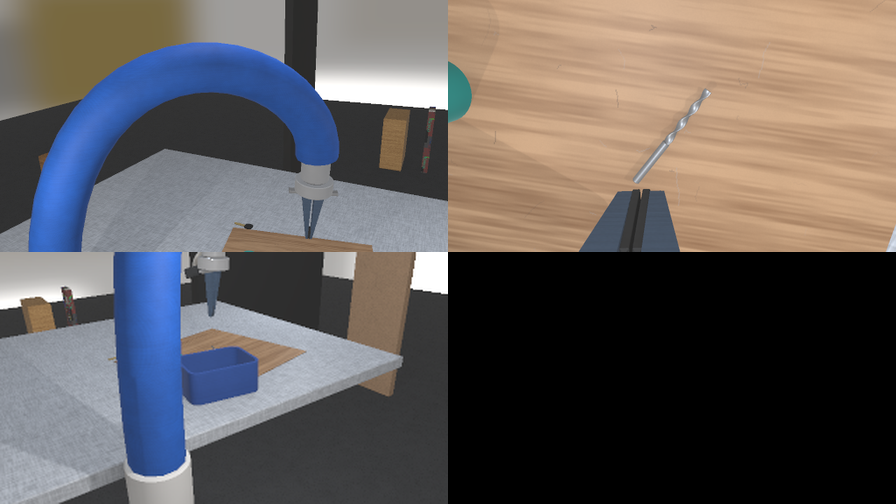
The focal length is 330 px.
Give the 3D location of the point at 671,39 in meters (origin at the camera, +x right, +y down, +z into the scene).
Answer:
(0.000, -0.044, 0.171)

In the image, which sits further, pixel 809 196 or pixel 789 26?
pixel 809 196

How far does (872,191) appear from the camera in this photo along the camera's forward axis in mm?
187

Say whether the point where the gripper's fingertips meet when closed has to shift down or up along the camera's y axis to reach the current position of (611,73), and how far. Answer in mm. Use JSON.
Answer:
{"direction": "up", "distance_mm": 50}

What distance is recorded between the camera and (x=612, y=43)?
0.566 feet

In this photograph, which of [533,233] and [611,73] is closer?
[611,73]

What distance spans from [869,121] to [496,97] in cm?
20.4

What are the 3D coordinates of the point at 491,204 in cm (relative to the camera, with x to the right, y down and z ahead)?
(-11.0, 4.8, 20.1)

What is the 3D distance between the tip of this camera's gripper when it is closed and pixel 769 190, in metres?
0.114

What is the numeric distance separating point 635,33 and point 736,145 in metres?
0.081

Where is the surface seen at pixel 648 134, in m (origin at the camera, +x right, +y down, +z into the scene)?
(-0.014, 0.004, 0.184)

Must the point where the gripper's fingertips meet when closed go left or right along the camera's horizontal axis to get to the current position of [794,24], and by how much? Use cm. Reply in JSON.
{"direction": "right", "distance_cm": 7.0}

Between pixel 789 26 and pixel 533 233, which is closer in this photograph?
pixel 789 26

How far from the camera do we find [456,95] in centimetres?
17.2

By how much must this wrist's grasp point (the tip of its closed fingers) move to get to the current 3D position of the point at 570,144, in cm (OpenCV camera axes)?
(-4.9, -1.1, 9.2)

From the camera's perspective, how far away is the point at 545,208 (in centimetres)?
20.0

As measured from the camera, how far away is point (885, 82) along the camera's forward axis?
0.560ft

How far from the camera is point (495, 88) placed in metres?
0.182

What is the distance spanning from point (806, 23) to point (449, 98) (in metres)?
0.183

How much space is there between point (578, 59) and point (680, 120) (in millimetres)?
63

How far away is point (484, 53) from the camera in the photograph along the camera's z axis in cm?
17.7

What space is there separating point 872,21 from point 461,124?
0.744 ft

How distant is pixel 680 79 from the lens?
0.176m

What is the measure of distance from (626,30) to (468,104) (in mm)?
98

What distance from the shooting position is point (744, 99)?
0.580 feet
